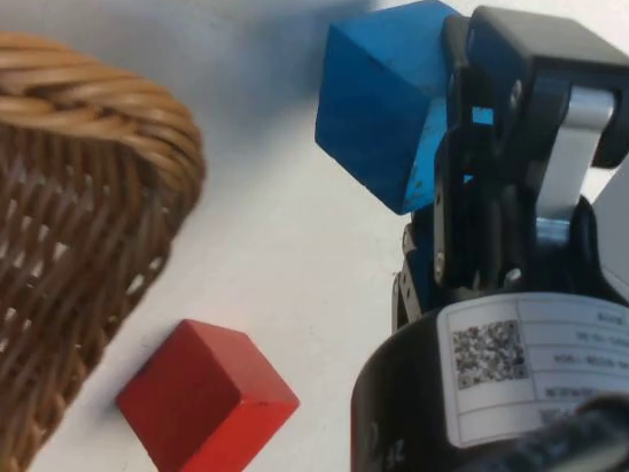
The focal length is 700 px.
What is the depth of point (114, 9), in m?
0.198
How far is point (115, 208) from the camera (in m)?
0.174
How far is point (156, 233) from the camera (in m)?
0.173
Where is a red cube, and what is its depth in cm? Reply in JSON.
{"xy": [208, 394], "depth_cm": 29.4}
